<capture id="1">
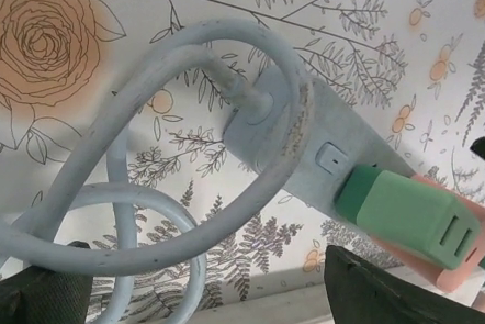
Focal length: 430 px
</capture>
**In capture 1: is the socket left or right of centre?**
Right.

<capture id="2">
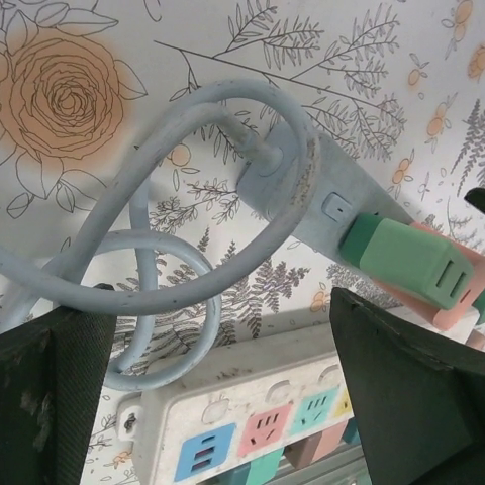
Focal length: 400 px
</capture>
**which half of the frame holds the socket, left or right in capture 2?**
Right.

